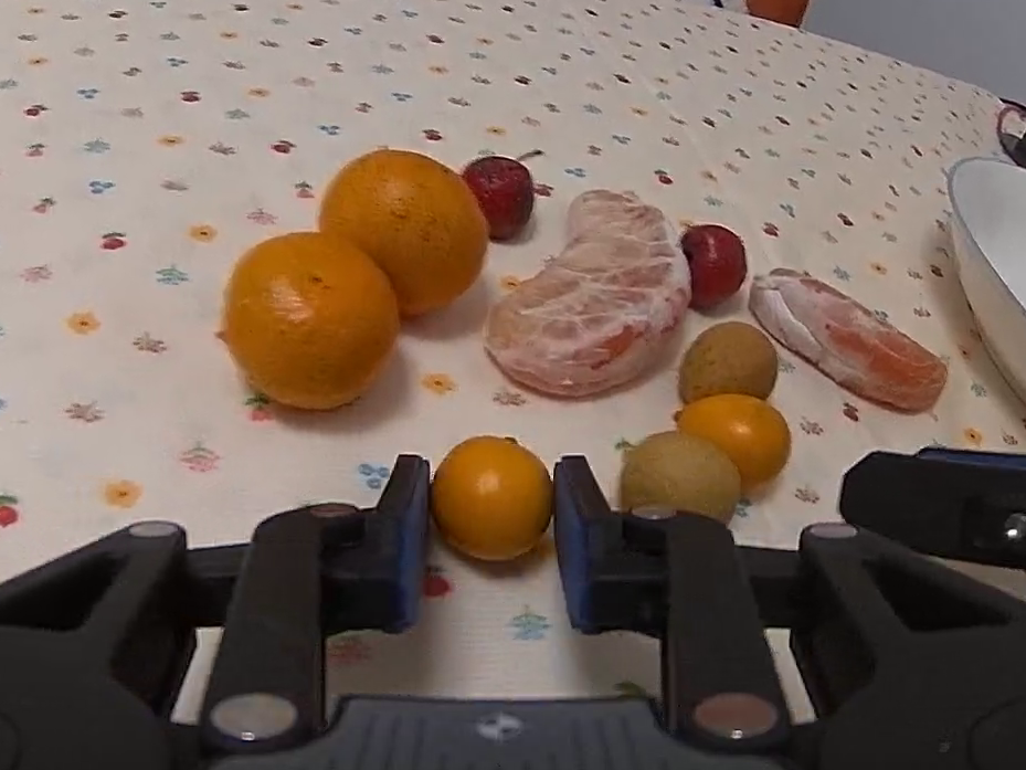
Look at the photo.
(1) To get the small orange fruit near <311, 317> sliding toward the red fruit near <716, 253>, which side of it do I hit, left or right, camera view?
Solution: left
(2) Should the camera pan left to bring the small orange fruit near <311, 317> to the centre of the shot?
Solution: yes
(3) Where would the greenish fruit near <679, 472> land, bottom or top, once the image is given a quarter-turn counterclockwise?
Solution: top
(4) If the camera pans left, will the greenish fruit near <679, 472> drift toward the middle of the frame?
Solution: no
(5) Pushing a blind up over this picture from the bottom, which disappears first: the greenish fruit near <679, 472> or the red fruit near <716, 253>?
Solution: the greenish fruit
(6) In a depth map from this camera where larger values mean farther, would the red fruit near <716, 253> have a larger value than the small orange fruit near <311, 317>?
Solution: yes
